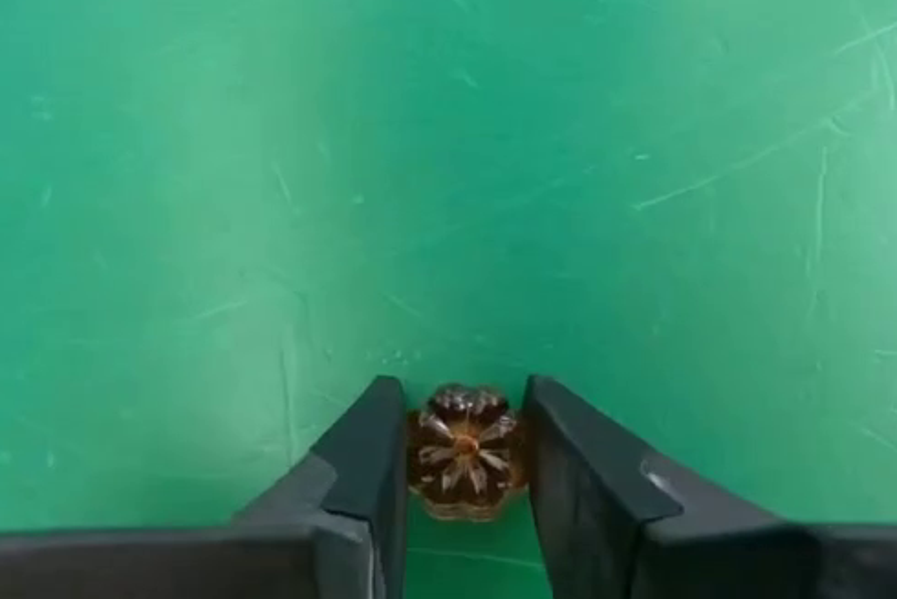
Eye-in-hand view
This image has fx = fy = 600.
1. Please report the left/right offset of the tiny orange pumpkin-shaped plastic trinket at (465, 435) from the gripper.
left by 0.002 meters
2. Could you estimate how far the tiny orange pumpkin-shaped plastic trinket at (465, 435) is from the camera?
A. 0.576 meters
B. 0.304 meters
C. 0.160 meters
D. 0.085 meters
D
